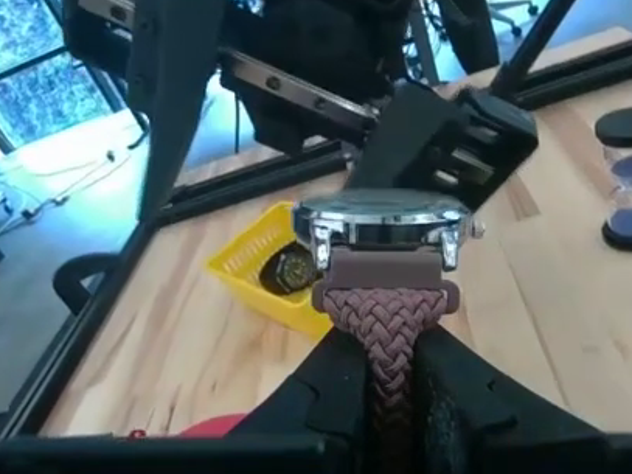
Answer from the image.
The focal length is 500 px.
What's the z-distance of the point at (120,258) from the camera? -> Close to 66.6 cm.
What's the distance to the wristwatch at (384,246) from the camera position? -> Somewhere near 9.4 cm.
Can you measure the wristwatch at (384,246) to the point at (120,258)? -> Straight line: 63.3 cm.
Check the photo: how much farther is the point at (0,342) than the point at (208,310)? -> About 202.3 cm.
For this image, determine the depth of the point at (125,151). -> About 423.7 cm from the camera.
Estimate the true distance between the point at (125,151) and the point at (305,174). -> About 392.7 cm, straight-line.
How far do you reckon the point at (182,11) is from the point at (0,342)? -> Around 290.4 cm, point to point.
